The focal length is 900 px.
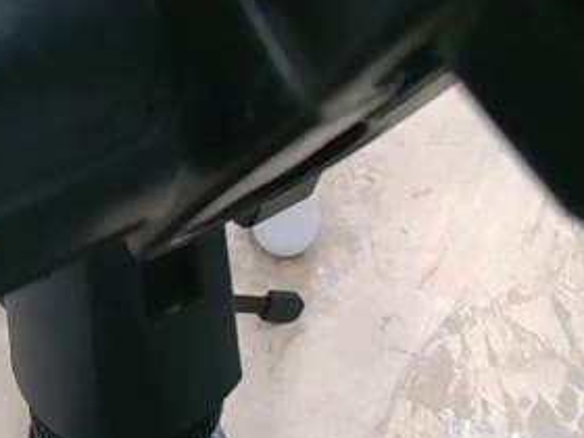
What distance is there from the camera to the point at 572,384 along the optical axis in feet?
1.376

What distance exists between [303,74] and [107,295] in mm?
31

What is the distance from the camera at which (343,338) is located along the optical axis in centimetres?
43.7

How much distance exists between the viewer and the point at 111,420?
8.4 cm

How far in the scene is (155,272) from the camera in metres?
0.074

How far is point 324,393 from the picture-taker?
410mm

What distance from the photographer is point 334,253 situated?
0.486 m

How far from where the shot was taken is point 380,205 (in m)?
0.520

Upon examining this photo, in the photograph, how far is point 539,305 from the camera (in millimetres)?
459

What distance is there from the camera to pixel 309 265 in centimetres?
47.7

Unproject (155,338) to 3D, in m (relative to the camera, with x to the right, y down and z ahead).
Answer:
(-0.012, 0.011, 0.078)

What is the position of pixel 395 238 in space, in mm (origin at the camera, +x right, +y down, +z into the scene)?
(55, 12, 498)

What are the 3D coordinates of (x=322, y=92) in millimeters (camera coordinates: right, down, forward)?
(1, -7, 51)
